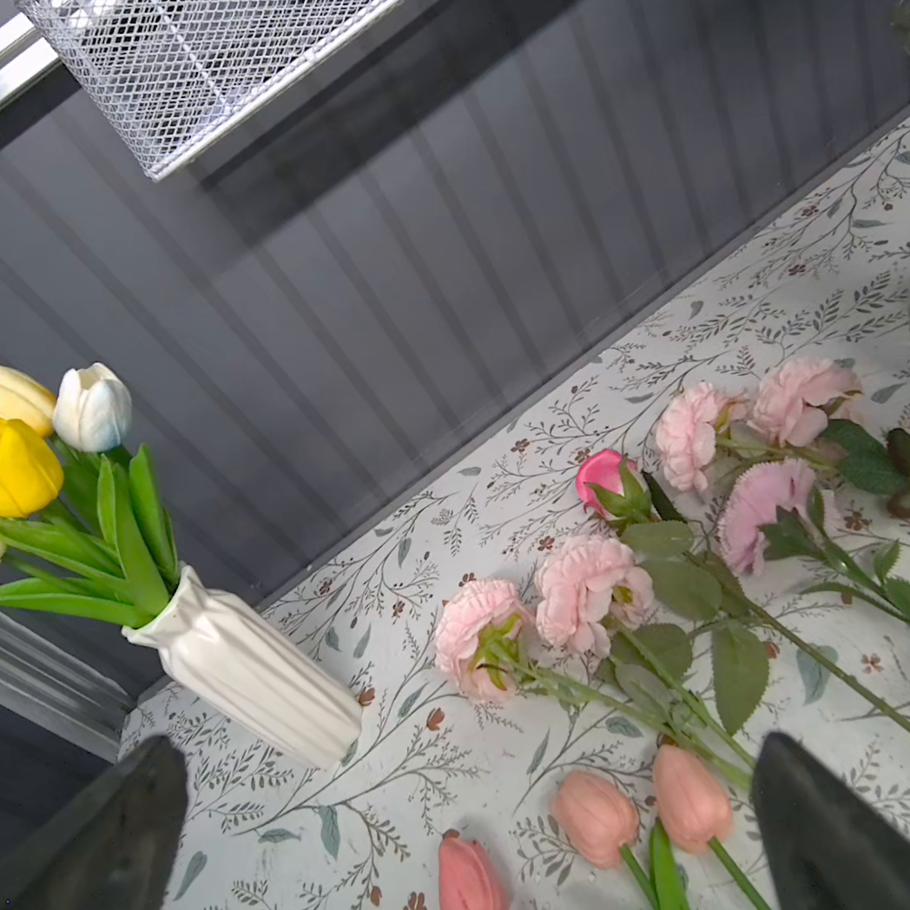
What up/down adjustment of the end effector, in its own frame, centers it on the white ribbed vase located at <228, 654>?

The up/down move of the end effector in its own frame that lines it up with the white ribbed vase located at <228, 654> is 7.9 in down.

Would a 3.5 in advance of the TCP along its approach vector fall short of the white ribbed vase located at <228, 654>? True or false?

true

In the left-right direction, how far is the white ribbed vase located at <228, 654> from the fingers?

The side offset from the fingertips to the white ribbed vase located at <228, 654> works out to 5.9 in to the left.

